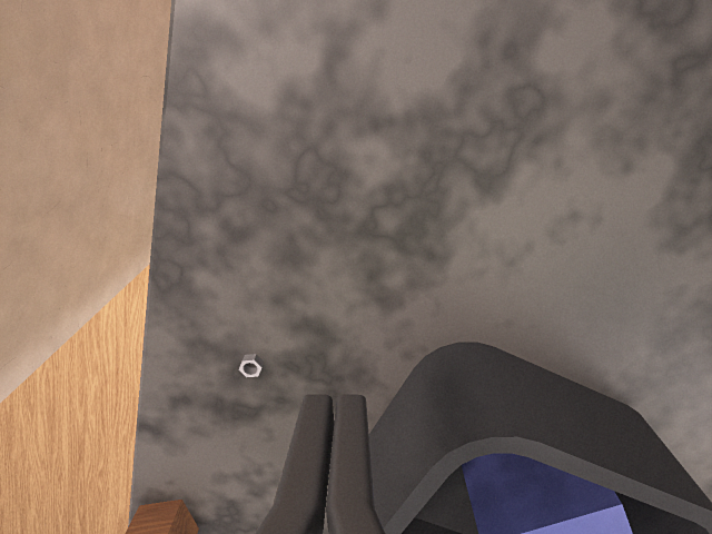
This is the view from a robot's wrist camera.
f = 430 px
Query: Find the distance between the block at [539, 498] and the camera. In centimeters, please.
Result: About 18.6cm from the camera.
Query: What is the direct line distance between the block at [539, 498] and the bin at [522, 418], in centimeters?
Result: Looks like 5.4cm.
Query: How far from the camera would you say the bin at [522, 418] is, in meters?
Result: Depth: 0.159m.
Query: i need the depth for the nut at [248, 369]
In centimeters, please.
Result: 20.6cm, roughly.
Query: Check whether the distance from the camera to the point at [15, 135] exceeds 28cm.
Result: yes
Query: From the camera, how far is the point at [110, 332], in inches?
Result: The camera is 50.3in from the point at [110, 332].
